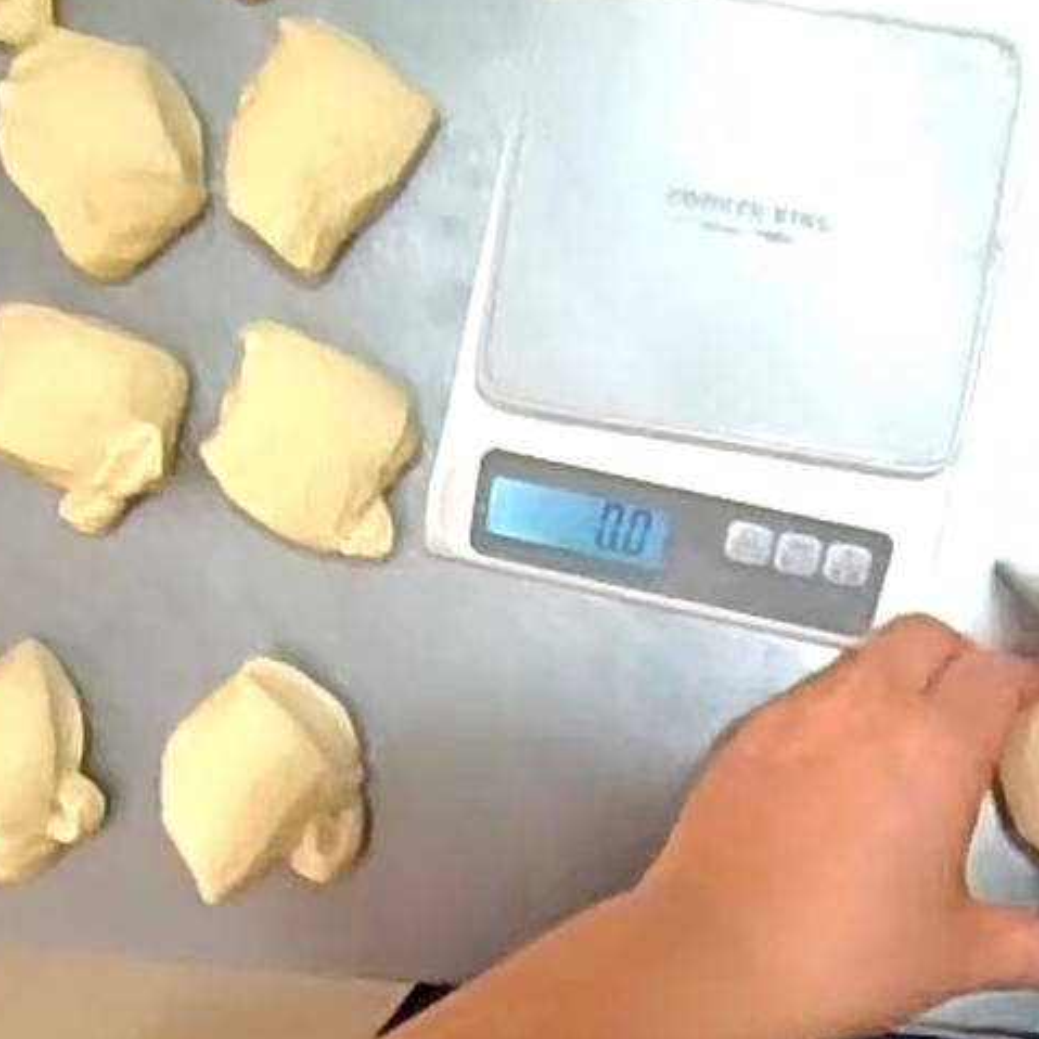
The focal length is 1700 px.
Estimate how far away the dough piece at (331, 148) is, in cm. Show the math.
Edges: (376, 53), (254, 238)
True span: about 6.5 cm
Span in pixels = sqrt((376 - 254)^2 + (238 - 53)^2) = 222 px
Distance = focal length * true span / span in pixels = 1700 * 6.5 / 222 = 49.8 cm
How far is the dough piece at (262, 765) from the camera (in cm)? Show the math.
Edges: (254, 657), (252, 881)
True span: about 6.8 cm
Span in pixels = sqrt((254 - 252)^2 + (881 - 657)^2) = 224 px
Distance = focal length * true span / span in pixels = 1700 * 6.8 / 224 = 51.6 cm
